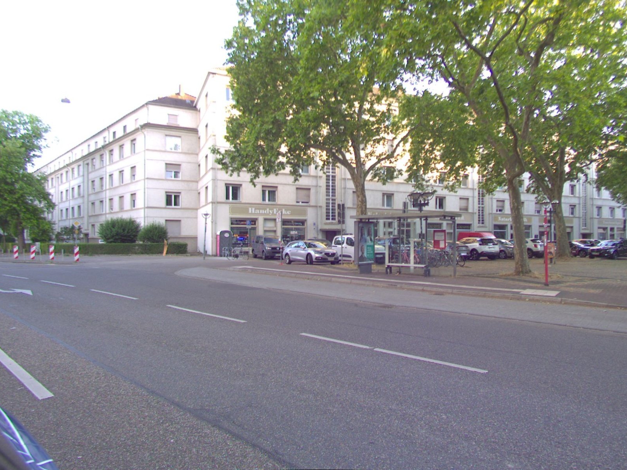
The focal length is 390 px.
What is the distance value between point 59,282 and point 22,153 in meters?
40.0

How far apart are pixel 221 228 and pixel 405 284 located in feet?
83.9

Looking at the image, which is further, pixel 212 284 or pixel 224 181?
pixel 224 181

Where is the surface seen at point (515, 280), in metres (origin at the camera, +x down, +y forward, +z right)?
(1.56, 13.79, 7.22)

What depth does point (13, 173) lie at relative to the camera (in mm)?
44583

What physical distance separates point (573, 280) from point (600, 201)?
59152 millimetres

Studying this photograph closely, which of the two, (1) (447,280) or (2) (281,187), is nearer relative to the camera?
(1) (447,280)

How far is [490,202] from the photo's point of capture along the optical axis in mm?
50291

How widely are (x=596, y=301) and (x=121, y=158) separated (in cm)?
5022

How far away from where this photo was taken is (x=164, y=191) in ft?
140

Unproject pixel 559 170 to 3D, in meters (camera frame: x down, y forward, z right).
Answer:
(-4.48, 27.62, 17.62)

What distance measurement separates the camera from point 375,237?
17.7m

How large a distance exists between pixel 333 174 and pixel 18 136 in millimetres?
37168

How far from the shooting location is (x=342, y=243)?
833 inches

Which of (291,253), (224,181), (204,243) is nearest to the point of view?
(291,253)

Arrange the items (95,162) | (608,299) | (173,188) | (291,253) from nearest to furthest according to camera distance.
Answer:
(608,299) → (291,253) → (173,188) → (95,162)

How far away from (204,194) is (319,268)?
23135 mm

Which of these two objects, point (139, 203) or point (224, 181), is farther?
point (139, 203)

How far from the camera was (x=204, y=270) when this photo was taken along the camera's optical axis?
813 inches

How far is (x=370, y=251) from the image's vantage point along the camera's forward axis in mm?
17421

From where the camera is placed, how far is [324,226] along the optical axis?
133ft

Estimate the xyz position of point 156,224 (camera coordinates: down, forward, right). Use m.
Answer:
(-1.12, 42.28, -16.77)

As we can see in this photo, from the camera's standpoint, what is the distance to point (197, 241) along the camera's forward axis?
4382cm
